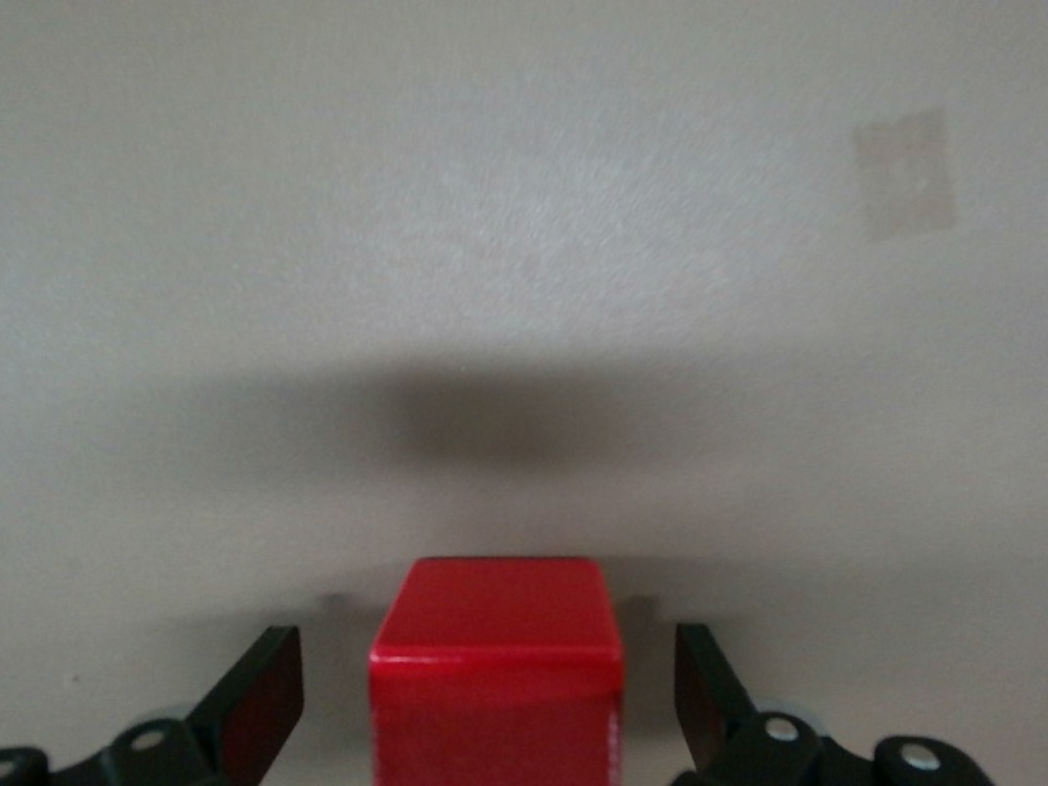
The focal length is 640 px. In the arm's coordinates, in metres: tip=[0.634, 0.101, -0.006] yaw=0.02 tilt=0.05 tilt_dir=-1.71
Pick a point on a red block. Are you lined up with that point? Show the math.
Red block: pixel (496, 667)
Spot straight below the gripper: (489, 640)
Gap right in the picture ≈ 0.005 m
Gap up in the picture ≈ 0.021 m (measured parallel to the ground, though from here the point appears below the landing spot)
Picture right, in the arm's axes = (cos(yaw), sin(yaw)) = (cos(0.02), sin(0.02)) = (1.000, 0.020)
Picture up, in the arm's axes = (-sin(yaw), cos(yaw)) = (-0.020, 1.000)
Move = gap right × picture right + gap up × picture up = 0.005 × (1.000, 0.020) + 0.021 × (-0.020, 1.000) = (0.005, 0.021) m
New position = tip + move = (0.634, 0.101) + (0.005, 0.021) = (0.639, 0.122) m
Length of the move = √(0.005² + 0.021²) = 0.022 m
Lined up (within 0.02 m)? 0.022 ≥ 0.02, so no
